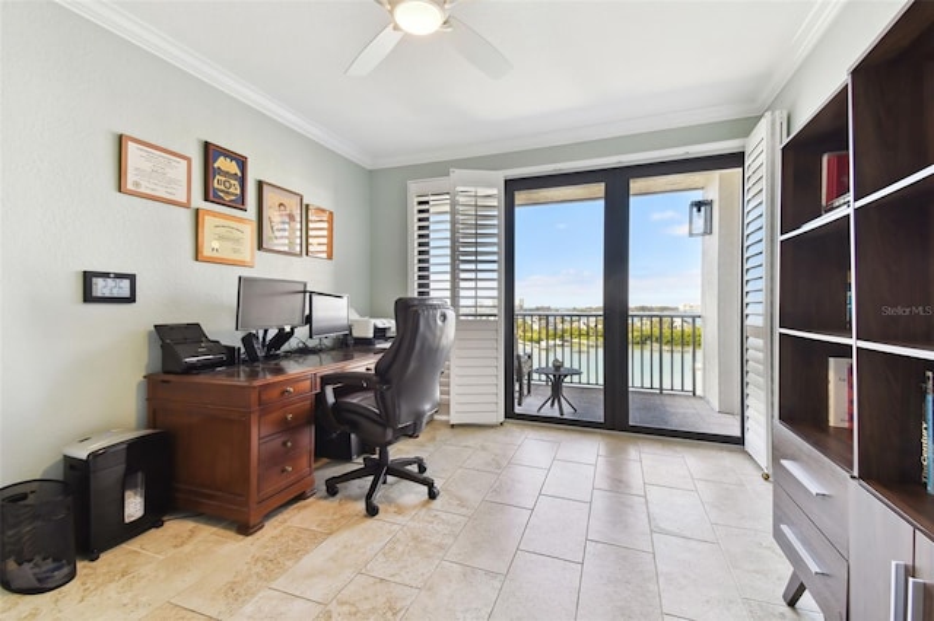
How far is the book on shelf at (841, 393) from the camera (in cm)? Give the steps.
Endpoints: (839, 357), (839, 427)
Actual size ≈ 24.9 cm
Size in the image = 427 - 357 = 70 px
Focal length ≈ 380 px
Distance = focal length · actual size / size in the image = 380 · 24.9 / 70 = 135.2 cm
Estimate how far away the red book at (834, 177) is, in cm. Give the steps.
Endpoints: (834, 151), (834, 208)
Actual size ≈ 19.8 cm
Size in the image = 208 - 151 = 57 px
Distance = focal length · actual size / size in the image = 380 · 19.8 / 57 = 132.0 cm
